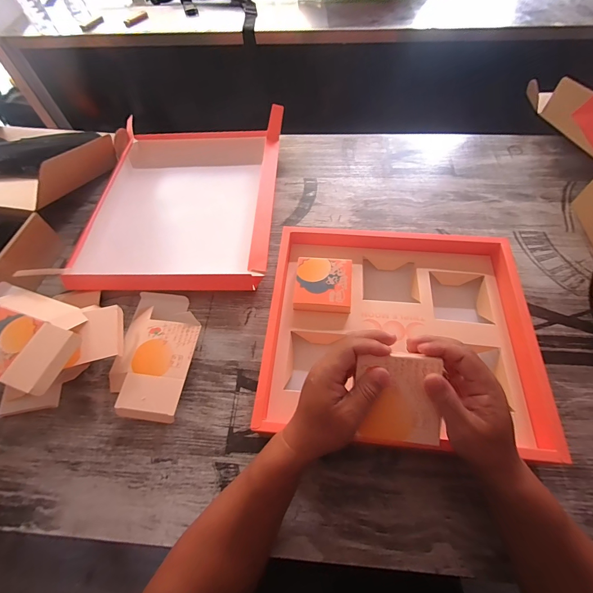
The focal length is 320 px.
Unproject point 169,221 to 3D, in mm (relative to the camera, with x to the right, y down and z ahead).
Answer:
(-258, -152, 637)

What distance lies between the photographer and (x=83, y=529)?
0.38 meters

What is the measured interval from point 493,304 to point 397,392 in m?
0.27

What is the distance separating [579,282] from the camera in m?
0.53

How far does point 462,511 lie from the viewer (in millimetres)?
379

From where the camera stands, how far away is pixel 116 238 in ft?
1.94

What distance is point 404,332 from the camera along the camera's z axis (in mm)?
454

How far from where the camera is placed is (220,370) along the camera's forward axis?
47.6 cm

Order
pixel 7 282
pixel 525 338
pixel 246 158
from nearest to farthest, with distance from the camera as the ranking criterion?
pixel 525 338
pixel 7 282
pixel 246 158

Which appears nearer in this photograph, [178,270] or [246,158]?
[178,270]

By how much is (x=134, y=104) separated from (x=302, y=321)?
80.77 inches

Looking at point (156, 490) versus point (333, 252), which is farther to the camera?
point (333, 252)

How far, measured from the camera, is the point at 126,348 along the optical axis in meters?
0.47

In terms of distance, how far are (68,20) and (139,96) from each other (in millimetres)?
934

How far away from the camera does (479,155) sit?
2.269ft

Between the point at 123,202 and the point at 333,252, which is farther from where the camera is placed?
the point at 123,202

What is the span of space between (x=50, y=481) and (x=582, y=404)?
718 millimetres

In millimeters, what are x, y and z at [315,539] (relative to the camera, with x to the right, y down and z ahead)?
(22, 284, 370)

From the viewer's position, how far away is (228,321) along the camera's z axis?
51.6cm

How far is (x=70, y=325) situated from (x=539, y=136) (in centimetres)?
99.0

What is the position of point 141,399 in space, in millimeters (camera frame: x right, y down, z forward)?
(-210, 139, 426)

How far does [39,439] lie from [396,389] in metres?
0.48

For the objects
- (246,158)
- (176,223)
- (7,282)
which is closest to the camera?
(7,282)
